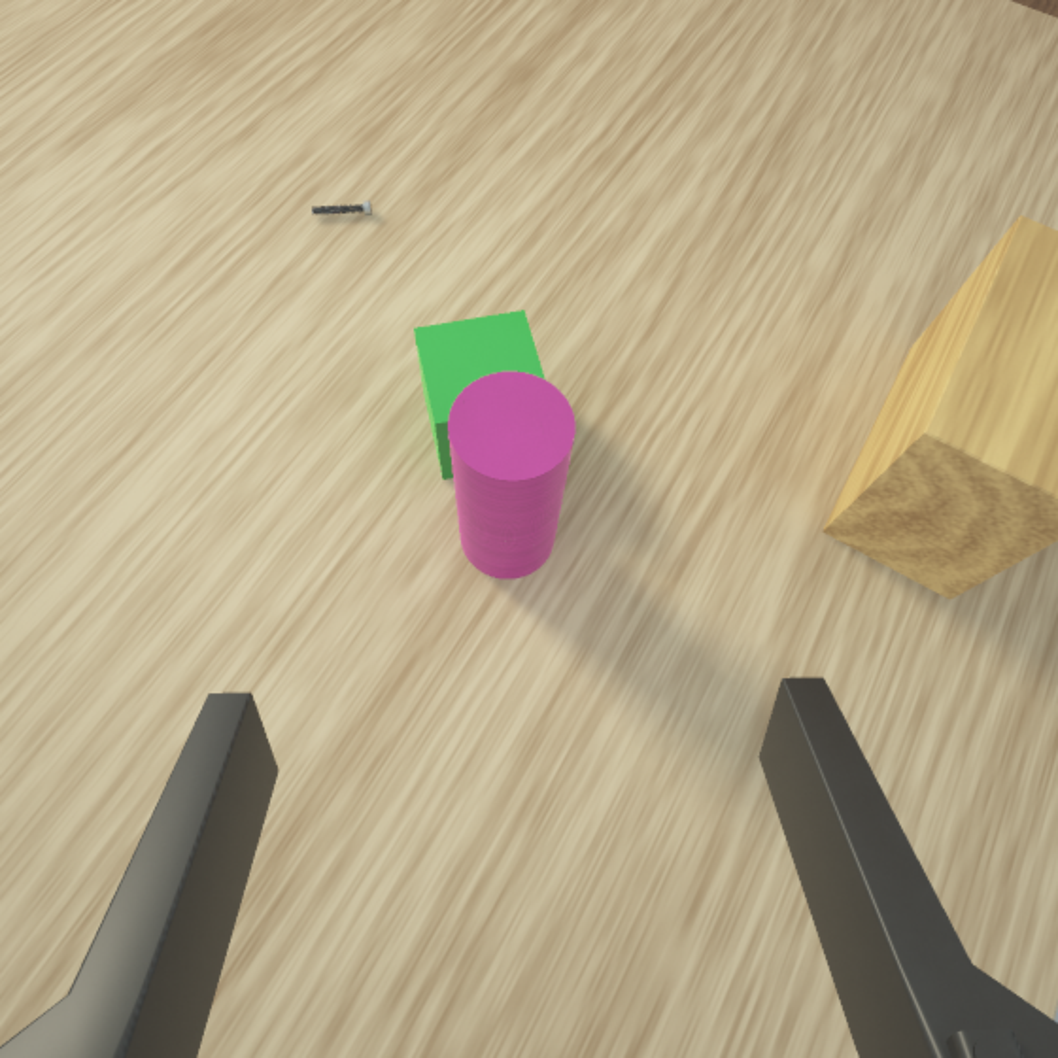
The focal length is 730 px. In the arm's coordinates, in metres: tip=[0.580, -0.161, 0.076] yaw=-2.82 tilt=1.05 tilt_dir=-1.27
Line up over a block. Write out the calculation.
Block: at (465, 361)
Spot straight below the gripper: (508, 783)
Offset right in the image ~ -0.013 m
Offset up in the image ~ 0.141 m
Image right, in the arm's axes = (cos(yaw), sin(yaw)) = (cos(-2.82), sin(-2.82)) = (-0.949, -0.316)
Image up, in the arm's axes = (-sin(yaw), cos(yaw)) = (0.316, -0.949)
Move = offset right * image right + offset up * image up = -0.013 * (-0.949, -0.316) + 0.141 * (0.316, -0.949) = (0.057, -0.130) m
Target = tip + move = (0.580, -0.161) + (0.057, -0.130) = (0.637, -0.291) m
Distance to move = sqrt(0.057**2 + (-0.130)**2) = 0.142 m
Already lined up (within 0.02 m)? 0.142 >= 0.02, so no
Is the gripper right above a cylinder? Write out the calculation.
Cylinder: at (509, 469)
Spot straight below the gripper: (508, 783)
Offset right in the image ~ 0.000 m
Offset up in the image ~ 0.077 m
Image right, in the arm's axes = (cos(yaw), sin(yaw)) = (cos(-2.82), sin(-2.82)) = (-0.949, -0.316)
Image up, in the arm's axes = (-sin(yaw), cos(yaw)) = (0.316, -0.949)
Move = offset right * image right + offset up * image up = 0.000 * (-0.949, -0.316) + 0.077 * (0.316, -0.949) = (0.024, -0.073) m
Target = tip + move = (0.580, -0.161) + (0.024, -0.073) = (0.604, -0.234) m
Distance to move = sqrt(0.024**2 + (-0.073)**2) = 0.077 m
Lined up (within 0.02 m)? 0.077 >= 0.02, so no
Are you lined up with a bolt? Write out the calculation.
Bolt: at (344, 208)
Spot straight below the gripper: (508, 783)
Offset right in the image ~ -0.071 m
Offset up in the image ~ 0.256 m
Image right, in the arm's axes = (cos(yaw), sin(yaw)) = (cos(-2.82), sin(-2.82)) = (-0.949, -0.316)
Image up, in the arm's axes = (-sin(yaw), cos(yaw)) = (0.316, -0.949)
Move = offset right * image right + offset up * image up = -0.071 * (-0.949, -0.316) + 0.256 * (0.316, -0.949) = (0.148, -0.221) m
Target = tip + move = (0.580, -0.161) + (0.148, -0.221) = (0.728, -0.382) m
Distance to move = sqrt(0.148**2 + (-0.221)**2) = 0.266 m
Lined up (within 0.02 m)? 0.266 >= 0.02, so no
